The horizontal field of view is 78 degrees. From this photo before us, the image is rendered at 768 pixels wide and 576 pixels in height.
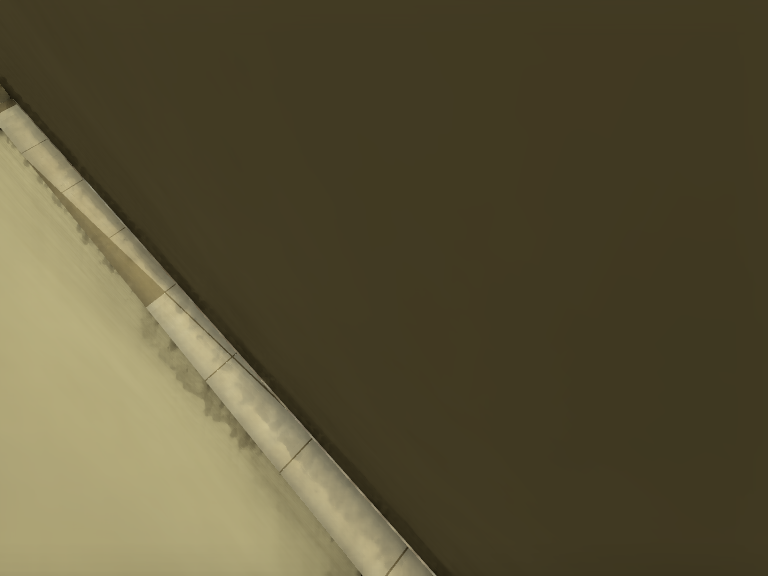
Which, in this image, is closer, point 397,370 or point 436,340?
point 436,340

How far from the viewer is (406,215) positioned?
0.126 metres

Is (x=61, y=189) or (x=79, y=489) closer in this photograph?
(x=79, y=489)

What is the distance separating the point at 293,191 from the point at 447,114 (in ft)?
0.326

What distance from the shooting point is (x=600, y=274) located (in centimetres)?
8.7

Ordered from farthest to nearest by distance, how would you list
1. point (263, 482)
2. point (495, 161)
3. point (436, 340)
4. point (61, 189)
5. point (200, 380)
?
point (61, 189), point (200, 380), point (263, 482), point (436, 340), point (495, 161)

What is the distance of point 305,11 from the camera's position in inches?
4.08

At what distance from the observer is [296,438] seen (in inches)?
43.50

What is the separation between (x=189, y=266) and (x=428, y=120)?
0.665m

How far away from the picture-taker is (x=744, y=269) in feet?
0.216

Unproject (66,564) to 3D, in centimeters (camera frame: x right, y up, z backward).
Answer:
(-5.6, -4.9, -8.4)

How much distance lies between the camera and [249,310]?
0.496 meters

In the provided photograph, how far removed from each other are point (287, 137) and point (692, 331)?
4.82 inches

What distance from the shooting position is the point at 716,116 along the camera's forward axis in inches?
2.22

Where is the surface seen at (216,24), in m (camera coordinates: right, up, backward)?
(-0.049, 0.077, -0.139)

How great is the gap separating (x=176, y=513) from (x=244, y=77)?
14.6cm

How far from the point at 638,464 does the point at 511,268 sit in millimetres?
60

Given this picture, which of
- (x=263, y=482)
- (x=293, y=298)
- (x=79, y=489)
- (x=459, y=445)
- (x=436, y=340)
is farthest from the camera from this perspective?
(x=263, y=482)

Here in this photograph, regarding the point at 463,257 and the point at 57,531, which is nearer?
the point at 57,531

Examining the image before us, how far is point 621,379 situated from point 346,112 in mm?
88

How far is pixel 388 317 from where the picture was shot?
18.7 cm

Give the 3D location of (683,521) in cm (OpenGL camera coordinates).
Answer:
(7.4, -5.8, -11.9)

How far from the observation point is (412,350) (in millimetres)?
191
